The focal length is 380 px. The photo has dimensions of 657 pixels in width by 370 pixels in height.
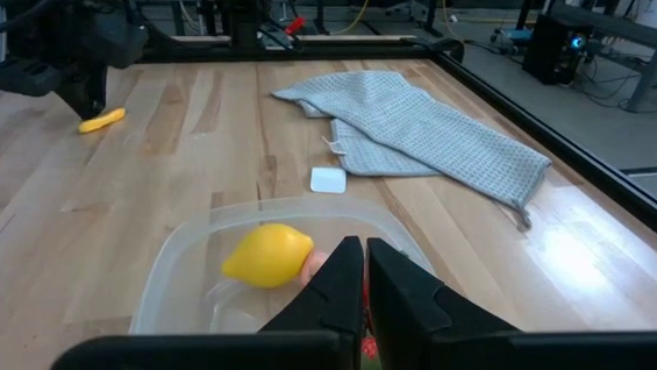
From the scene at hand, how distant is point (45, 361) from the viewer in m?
0.228

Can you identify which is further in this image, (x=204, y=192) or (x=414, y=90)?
(x=414, y=90)

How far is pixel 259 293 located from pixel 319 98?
0.344m

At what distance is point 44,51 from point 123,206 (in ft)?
0.636

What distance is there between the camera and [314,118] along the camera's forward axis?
0.519 meters

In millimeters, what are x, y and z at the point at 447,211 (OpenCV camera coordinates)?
(115, 25, 362)

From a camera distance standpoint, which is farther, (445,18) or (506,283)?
(445,18)

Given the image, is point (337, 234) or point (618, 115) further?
point (618, 115)

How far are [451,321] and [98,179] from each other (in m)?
0.411

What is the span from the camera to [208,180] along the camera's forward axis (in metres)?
0.390

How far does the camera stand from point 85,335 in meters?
0.243

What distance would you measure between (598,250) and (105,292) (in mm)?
402

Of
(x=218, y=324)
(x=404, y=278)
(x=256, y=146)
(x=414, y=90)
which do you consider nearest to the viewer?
(x=404, y=278)

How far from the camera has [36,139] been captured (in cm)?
44.4

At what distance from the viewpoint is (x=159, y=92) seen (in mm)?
575

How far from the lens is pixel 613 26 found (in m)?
3.030

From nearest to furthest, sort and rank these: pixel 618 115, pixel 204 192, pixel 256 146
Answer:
pixel 204 192
pixel 256 146
pixel 618 115

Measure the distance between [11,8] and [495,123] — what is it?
1.851 feet

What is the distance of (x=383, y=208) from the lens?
0.362m

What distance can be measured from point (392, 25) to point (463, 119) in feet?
14.502

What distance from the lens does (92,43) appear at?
0.399 m

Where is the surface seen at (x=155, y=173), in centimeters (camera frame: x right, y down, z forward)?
(-18.0, -1.2, 39.6)

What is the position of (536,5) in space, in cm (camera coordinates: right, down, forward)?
(251.0, -216.4, 447.6)
